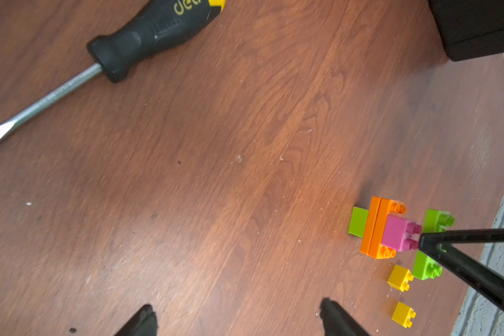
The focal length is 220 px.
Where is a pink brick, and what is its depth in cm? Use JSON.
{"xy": [402, 231], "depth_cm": 23.0}
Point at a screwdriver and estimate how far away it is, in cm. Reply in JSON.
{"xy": [180, 10], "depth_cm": 12.5}
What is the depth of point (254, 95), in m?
0.18
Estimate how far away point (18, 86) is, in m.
0.12
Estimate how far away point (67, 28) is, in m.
0.12
